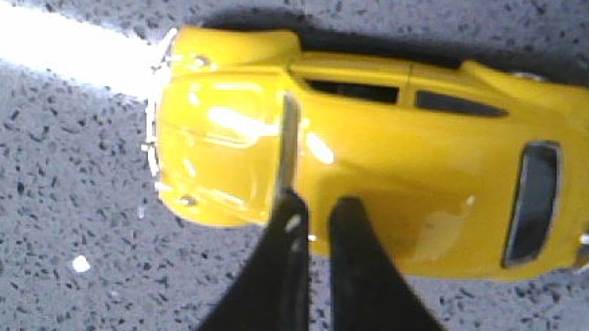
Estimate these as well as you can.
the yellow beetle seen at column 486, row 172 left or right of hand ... right
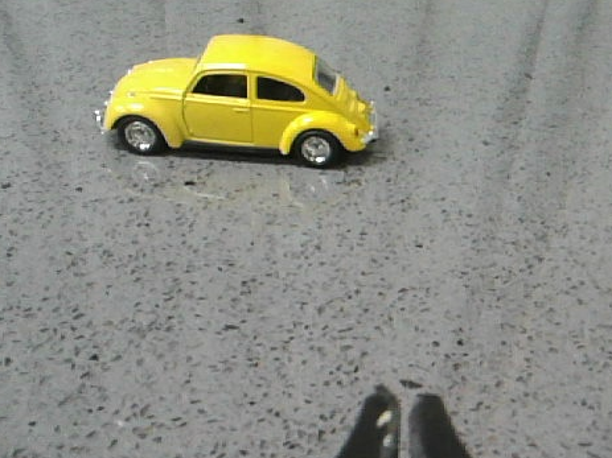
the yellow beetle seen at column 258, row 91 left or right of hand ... left
